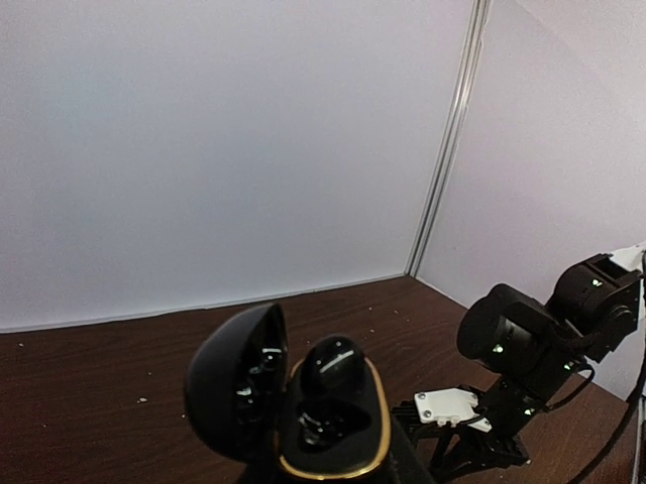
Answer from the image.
Input: Let me know the depth of the spot at pixel 514,174.
Output: 757 mm
Input: What is the direct line distance between the spot at pixel 531,14 and the spot at pixel 444,12?
Output: 249 mm
Input: Let me know the depth of the spot at pixel 622,154.
Output: 546 mm
